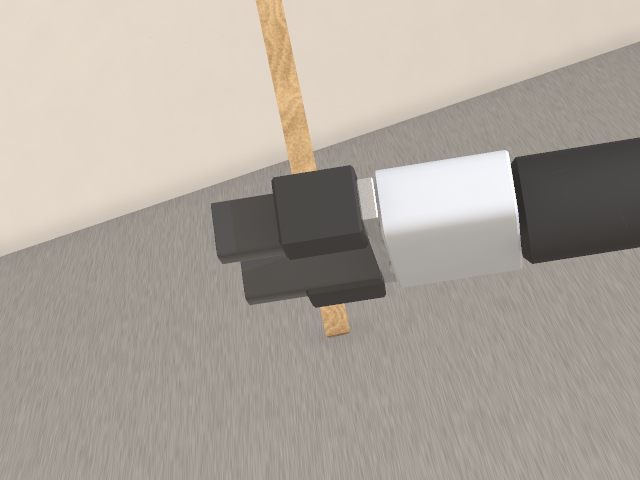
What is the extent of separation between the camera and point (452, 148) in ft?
12.850

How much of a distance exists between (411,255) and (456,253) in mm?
18

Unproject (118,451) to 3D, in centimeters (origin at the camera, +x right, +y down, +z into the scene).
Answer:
(-25.2, 26.5, 272.3)

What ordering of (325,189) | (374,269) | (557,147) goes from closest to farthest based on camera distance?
(325,189)
(374,269)
(557,147)

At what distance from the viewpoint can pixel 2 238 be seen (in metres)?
3.814

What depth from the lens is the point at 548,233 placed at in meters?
0.796

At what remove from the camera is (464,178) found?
0.773 m

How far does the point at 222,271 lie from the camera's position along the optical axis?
3.433 meters

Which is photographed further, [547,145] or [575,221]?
[547,145]

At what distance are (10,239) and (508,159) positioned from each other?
3.109 m

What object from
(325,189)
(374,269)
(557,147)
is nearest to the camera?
(325,189)

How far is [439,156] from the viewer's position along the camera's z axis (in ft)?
12.723

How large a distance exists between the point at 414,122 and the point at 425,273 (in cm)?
335.9

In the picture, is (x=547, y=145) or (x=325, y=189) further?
(x=547, y=145)

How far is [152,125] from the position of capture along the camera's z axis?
3.937 meters

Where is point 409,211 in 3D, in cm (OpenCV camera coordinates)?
(3.2, -1.0, 77.2)

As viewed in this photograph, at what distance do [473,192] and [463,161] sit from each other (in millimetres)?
12

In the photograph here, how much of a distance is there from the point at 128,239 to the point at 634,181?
117.83 inches

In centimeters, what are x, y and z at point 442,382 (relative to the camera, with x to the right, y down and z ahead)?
(15.4, 17.9, 272.8)

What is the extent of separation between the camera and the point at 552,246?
800mm

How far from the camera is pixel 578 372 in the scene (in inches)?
104.88

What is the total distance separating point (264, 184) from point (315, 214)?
317.5cm

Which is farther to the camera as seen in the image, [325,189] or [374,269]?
[374,269]
